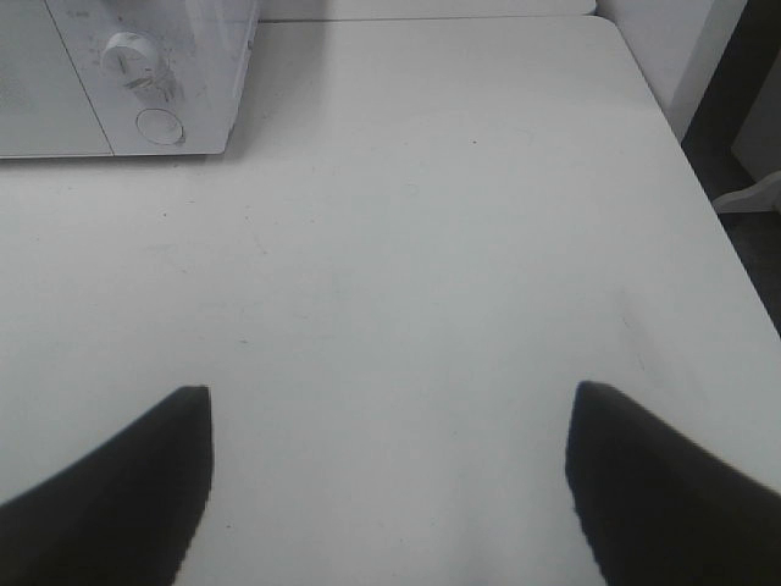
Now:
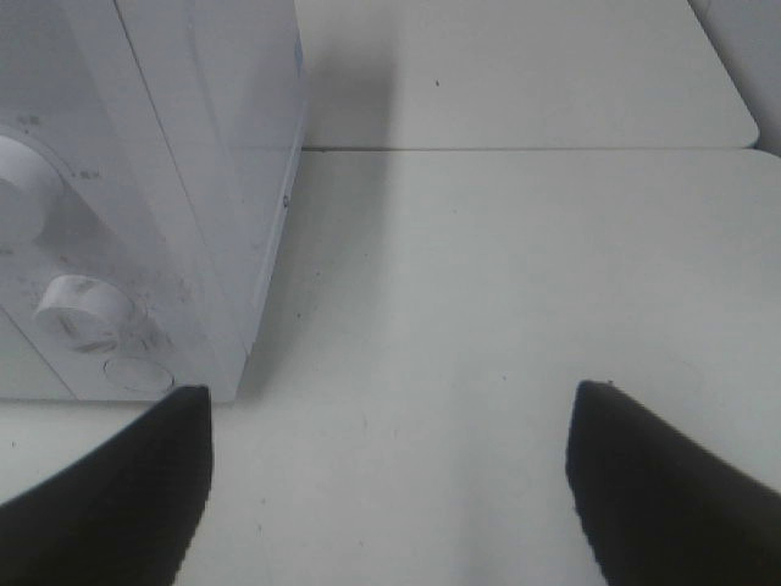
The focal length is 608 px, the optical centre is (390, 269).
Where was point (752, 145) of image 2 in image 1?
[592, 13]
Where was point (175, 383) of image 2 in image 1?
[183, 136]
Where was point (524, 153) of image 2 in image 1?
[427, 20]
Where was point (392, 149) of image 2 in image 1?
[327, 20]
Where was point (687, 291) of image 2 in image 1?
[532, 97]
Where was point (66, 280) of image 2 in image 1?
[121, 35]
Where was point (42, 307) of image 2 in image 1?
[106, 49]
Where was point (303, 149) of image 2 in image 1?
[260, 20]
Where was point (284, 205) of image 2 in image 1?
[249, 48]
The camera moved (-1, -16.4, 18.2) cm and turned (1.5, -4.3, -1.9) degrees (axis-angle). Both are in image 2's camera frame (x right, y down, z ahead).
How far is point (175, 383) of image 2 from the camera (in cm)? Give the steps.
Match in image 1: (183, 136)
Lens distortion: small
With the camera's turn undone = (183, 136) rotated by (-1.5, 4.3, 1.9) degrees = (238, 149)
Disparity in y = 149 − 383 = -234 px
Pixels from centre = 149 − 269 = -120 px
Depth = (focal length × move down − pixels from centre × move ahead) / disparity = (608 × (-16.4) − (-120) × 18.2) / (-234) = (-9971.2 − (-2184)) / (-234) = -7787.2 / (-234) = 33.3 cm
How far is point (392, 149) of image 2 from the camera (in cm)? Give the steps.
Match in image 1: (327, 20)
Lens distortion: small
With the camera's turn undone = (327, 20) rotated by (-1.5, 4.3, 1.9) degrees = (381, 38)
Disparity in y = 38 − 149 = -111 px
Pixels from centre = 38 − 269 = -231 px
Depth = (focal length × move down − pixels from centre × move ahead) / disparity = (608 × (-16.4) − (-231) × 18.2) / (-111) = (-9971.2 − (-4204.2)) / (-111) = -5767 / (-111) = 52.0 cm
